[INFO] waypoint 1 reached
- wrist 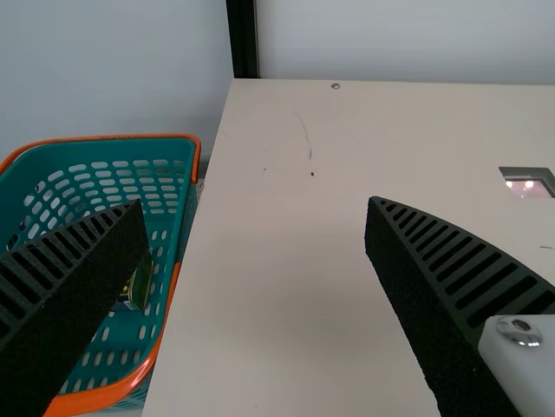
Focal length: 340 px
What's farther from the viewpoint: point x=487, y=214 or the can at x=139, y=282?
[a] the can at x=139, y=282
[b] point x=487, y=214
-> a
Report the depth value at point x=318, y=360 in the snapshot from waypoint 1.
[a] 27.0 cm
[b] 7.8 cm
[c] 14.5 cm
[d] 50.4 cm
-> a
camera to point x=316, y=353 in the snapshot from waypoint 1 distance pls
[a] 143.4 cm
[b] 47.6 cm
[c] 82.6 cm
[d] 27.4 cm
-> d
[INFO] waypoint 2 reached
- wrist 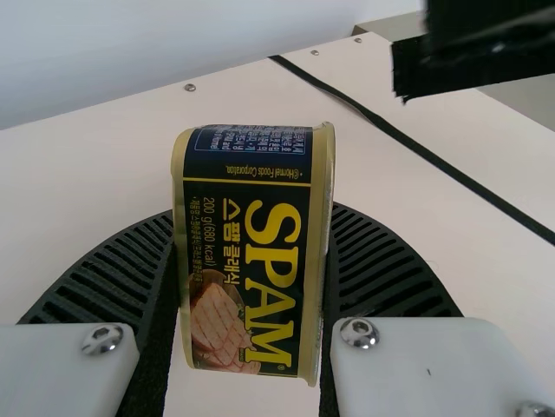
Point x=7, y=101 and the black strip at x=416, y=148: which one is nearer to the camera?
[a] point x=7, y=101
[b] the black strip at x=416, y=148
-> a
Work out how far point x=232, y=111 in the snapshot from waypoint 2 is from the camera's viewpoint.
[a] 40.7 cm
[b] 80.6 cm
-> a
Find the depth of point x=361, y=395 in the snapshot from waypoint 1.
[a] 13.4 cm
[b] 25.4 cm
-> b
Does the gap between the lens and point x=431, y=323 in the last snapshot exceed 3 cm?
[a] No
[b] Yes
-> b
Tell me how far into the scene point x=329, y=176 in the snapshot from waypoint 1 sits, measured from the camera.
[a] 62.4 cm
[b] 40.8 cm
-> b
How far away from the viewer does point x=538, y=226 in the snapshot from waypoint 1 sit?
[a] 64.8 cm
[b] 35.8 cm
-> b
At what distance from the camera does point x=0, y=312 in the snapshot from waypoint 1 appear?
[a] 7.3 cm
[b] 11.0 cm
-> a
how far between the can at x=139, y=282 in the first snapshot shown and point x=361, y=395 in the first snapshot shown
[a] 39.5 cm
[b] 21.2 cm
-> a
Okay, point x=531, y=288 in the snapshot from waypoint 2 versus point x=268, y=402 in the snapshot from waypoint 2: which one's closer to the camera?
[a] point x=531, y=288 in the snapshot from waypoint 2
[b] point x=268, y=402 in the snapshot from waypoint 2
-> b
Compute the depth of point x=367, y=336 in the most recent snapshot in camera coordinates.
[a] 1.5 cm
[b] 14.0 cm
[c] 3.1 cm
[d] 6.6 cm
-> d
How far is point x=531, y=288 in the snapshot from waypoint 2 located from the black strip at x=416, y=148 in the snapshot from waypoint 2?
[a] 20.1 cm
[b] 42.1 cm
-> a
